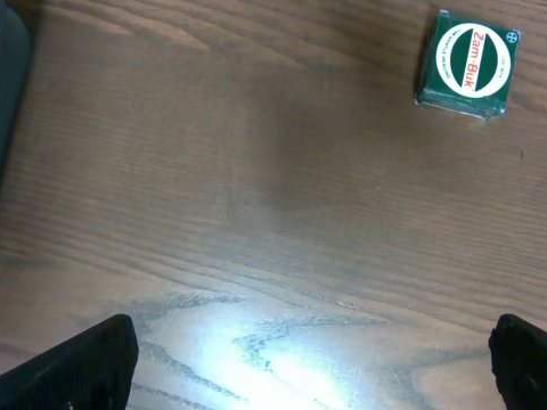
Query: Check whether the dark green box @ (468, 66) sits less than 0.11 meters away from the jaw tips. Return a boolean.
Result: False
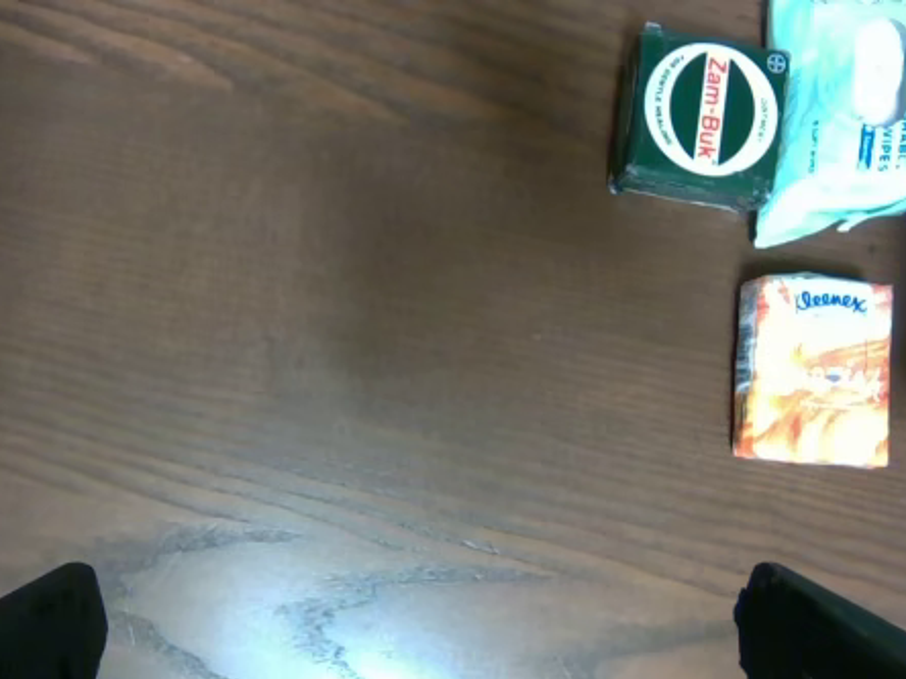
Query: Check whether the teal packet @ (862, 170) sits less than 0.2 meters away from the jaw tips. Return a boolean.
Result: False
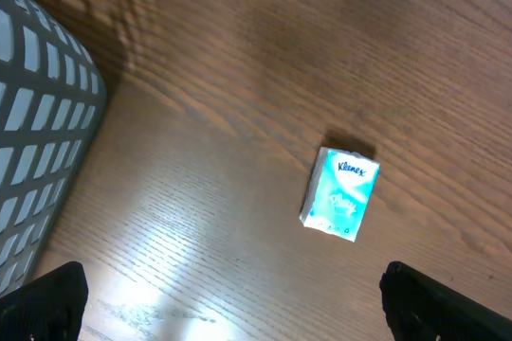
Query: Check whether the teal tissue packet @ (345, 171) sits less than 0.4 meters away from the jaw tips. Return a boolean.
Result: True
